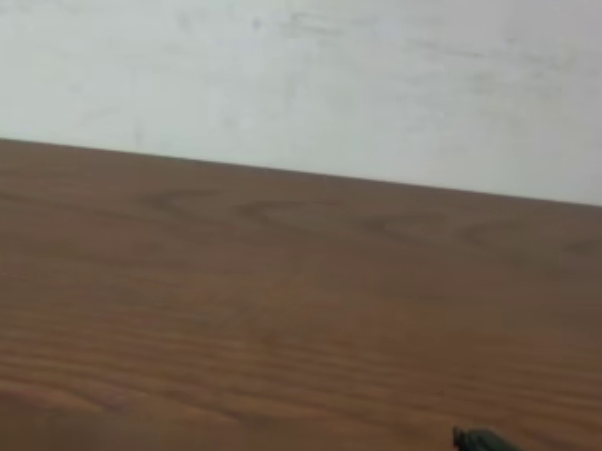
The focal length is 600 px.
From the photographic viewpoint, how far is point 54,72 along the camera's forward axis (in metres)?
0.548

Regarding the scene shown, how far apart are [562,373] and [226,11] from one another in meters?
0.402

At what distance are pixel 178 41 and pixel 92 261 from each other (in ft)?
0.800

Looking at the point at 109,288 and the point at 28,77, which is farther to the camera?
the point at 28,77

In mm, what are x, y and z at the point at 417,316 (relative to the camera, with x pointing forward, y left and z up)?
(442, -81, -66)

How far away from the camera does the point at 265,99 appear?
1.951 ft

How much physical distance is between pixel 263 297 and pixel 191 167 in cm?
21.8

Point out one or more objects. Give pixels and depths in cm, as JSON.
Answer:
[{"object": "white wall", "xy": [263, 32], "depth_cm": 56.4}]

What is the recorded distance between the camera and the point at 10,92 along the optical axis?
0.548 meters

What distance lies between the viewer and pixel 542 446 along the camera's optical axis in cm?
35.4

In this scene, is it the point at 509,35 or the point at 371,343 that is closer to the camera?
the point at 371,343

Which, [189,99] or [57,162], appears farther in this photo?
[189,99]

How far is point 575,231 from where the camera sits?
2.082 feet

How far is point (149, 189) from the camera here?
53.3 cm

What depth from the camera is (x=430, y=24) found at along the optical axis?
588 mm

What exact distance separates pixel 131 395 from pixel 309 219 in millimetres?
268

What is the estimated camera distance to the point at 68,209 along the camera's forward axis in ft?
1.548

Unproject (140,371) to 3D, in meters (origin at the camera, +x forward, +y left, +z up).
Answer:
(0.333, 0.093, -0.085)
